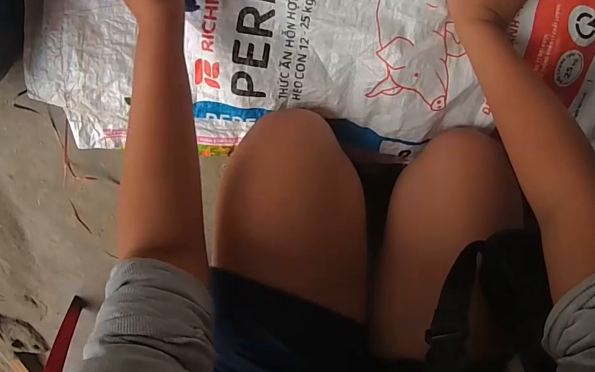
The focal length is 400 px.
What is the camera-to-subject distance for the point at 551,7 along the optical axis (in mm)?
353

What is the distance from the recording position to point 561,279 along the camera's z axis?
22.5 cm

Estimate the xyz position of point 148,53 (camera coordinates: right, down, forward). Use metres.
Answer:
(-0.138, -0.116, 0.328)

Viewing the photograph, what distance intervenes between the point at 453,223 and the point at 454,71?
17.0 centimetres

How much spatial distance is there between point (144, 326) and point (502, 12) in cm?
43.7

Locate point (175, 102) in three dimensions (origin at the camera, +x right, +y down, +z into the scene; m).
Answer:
(-0.112, -0.073, 0.341)

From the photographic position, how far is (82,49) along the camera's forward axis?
40.6cm

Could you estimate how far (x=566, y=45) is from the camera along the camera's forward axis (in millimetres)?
362

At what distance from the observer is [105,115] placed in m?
0.462

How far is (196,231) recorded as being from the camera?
367mm

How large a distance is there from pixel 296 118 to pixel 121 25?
0.241m

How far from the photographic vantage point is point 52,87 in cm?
42.9

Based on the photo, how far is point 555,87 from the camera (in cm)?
39.4

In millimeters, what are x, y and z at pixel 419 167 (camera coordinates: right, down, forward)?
(136, -19, 426)

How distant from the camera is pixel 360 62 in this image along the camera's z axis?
41.4 cm
